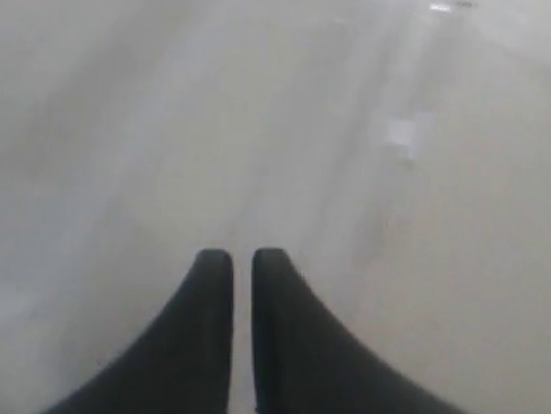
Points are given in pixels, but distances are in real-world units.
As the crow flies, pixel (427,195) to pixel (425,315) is 5.8 centimeters.
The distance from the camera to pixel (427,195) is 27.7 centimeters.
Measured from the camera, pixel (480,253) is 25.7 centimeters away.
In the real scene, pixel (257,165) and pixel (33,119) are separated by 10.6 centimeters, point to point.
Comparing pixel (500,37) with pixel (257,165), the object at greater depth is pixel (500,37).
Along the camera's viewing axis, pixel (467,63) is 33.7 centimeters out.
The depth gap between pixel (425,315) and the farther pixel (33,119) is 5.2 centimeters.
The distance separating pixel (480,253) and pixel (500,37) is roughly 15.1 centimeters.
